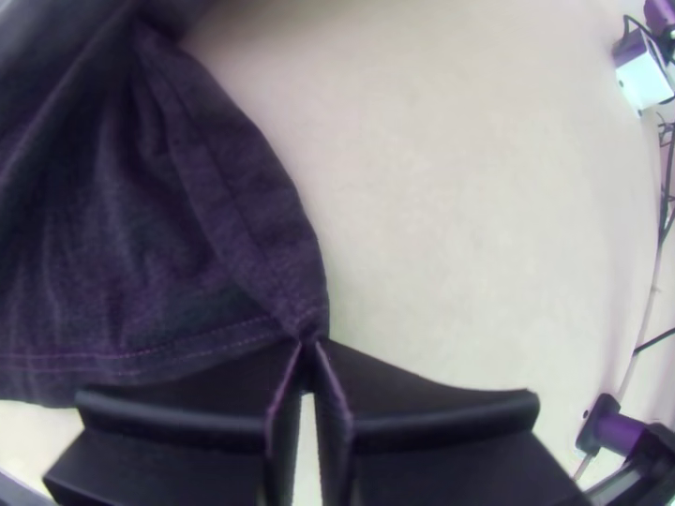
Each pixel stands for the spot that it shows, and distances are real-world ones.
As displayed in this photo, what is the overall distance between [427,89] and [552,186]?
0.091 metres

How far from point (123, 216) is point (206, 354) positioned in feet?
0.208

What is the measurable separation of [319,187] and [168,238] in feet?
0.204

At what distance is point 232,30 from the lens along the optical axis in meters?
0.123

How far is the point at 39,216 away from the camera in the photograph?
0.320ft

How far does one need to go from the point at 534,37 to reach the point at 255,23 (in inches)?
7.80

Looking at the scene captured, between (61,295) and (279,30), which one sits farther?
(279,30)

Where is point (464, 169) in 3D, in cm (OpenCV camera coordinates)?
(6.1, -4.0, 14.2)

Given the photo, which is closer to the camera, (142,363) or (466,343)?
(142,363)

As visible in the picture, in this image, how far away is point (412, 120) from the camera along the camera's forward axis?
5.43 inches

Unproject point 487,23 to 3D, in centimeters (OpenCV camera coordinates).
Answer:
(10.3, -15.0, 15.6)

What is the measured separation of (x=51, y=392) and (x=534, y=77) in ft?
1.066

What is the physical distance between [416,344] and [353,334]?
0.095 feet

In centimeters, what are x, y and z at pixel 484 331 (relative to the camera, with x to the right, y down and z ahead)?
(7.1, 3.7, 14.0)

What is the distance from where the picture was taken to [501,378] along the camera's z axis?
0.466 feet

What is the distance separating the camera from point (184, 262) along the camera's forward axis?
0.363 feet

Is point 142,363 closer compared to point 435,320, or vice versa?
point 142,363

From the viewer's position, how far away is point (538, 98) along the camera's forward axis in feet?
0.521

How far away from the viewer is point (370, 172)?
0.132 m

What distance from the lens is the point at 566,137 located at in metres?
0.162

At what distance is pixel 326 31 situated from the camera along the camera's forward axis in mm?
132
